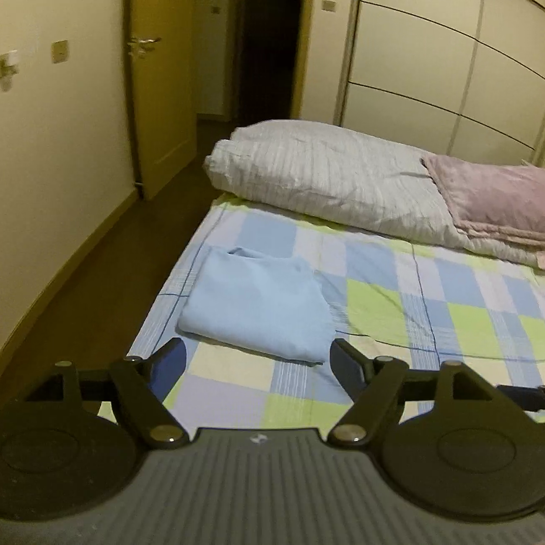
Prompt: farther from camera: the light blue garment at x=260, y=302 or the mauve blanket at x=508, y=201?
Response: When the light blue garment at x=260, y=302 and the mauve blanket at x=508, y=201 are compared by camera distance, the farther is the mauve blanket.

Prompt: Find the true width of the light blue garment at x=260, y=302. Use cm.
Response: The light blue garment at x=260, y=302 is approximately 29.5 centimeters in width.

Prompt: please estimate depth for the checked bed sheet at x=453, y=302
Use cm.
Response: In this image, the depth of the checked bed sheet at x=453, y=302 is roughly 70.9 centimeters.

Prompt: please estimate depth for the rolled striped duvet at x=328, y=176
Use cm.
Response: From the lens, the rolled striped duvet at x=328, y=176 is about 87.5 centimeters away.

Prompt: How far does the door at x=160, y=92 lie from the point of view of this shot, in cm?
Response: In camera coordinates, the door at x=160, y=92 has a depth of 166.4 centimeters.

